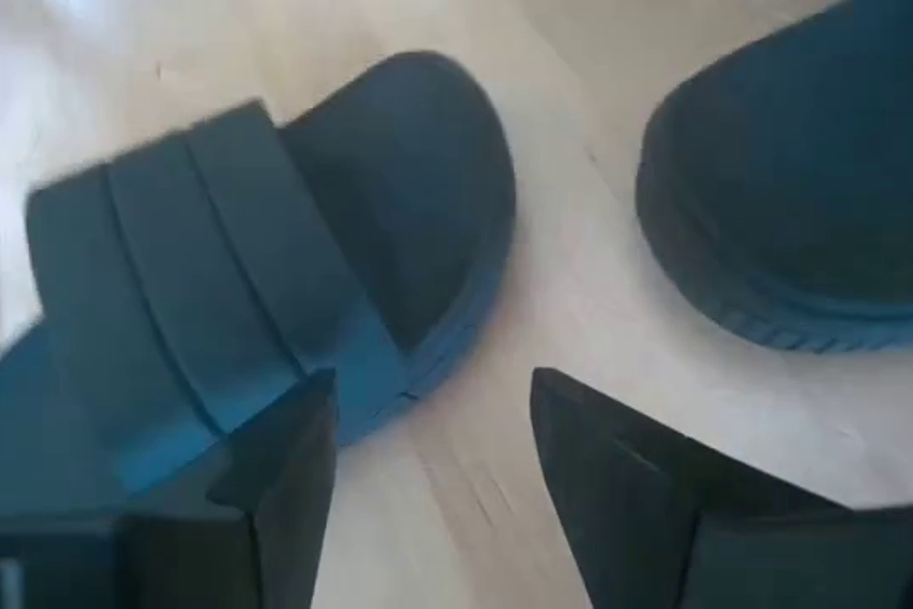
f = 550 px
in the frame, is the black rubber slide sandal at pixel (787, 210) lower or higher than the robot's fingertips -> higher
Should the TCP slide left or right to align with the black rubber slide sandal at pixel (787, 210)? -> right
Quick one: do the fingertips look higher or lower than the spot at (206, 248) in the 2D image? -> lower
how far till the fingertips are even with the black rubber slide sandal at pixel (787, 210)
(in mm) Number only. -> 17
